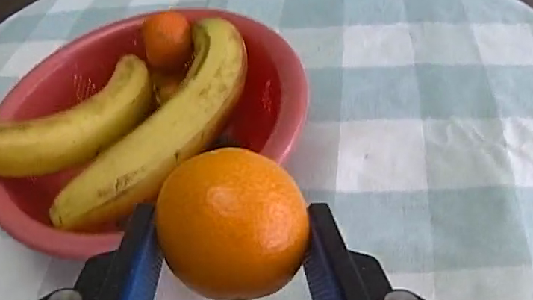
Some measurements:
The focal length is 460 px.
What distance separates the orange at (230,216) from the camera, in millimetres?
Answer: 101
Could you tell me the width of the orange at (230,216), in millimetres?
Answer: 37
Estimate the real-world distance between the orange at (230,216) and the red bowl at (27,223). Give it in millimetres.
Answer: 142
